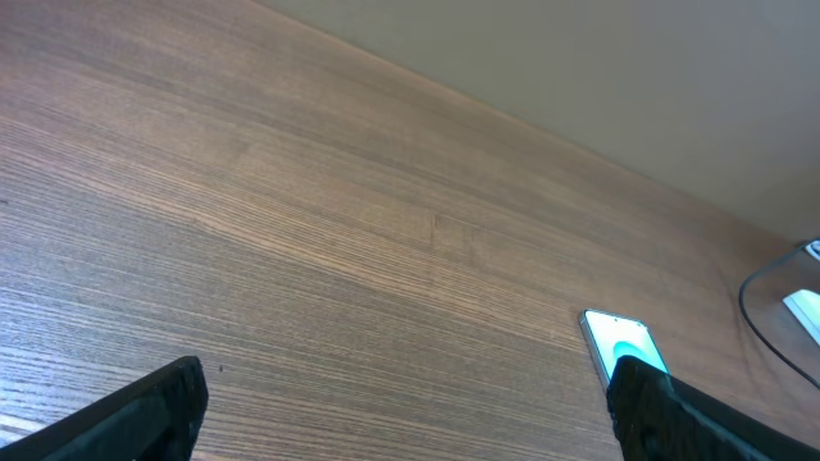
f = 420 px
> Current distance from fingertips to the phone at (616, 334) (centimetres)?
I estimate 30.5 centimetres.
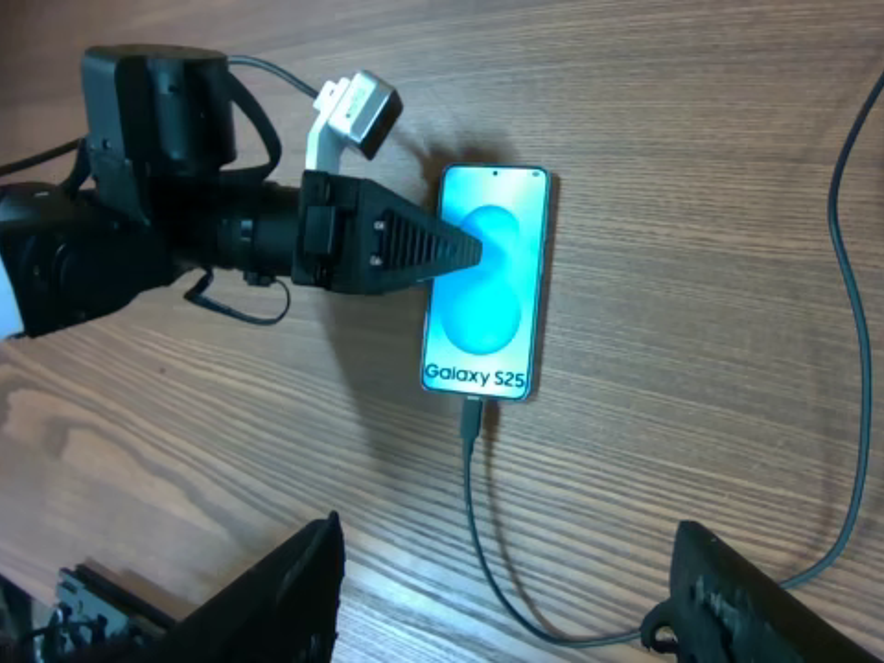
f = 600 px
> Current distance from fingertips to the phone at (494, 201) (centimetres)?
I estimate 30.6 centimetres.
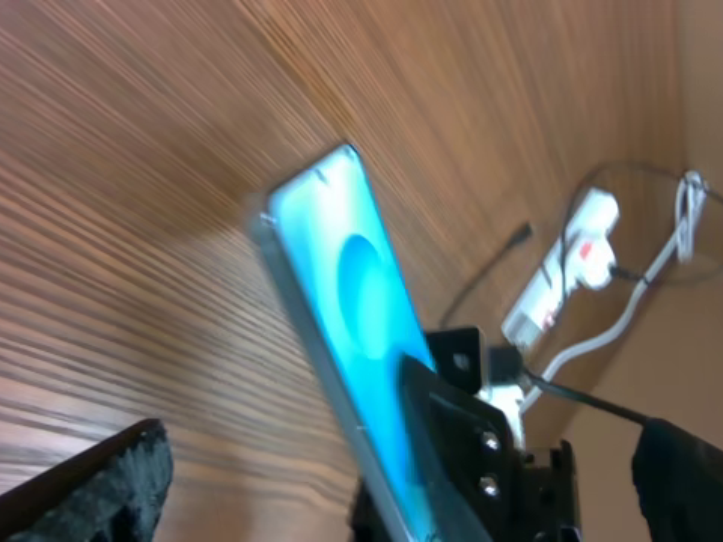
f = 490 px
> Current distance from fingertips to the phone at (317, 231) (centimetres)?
I estimate 6.9 centimetres.
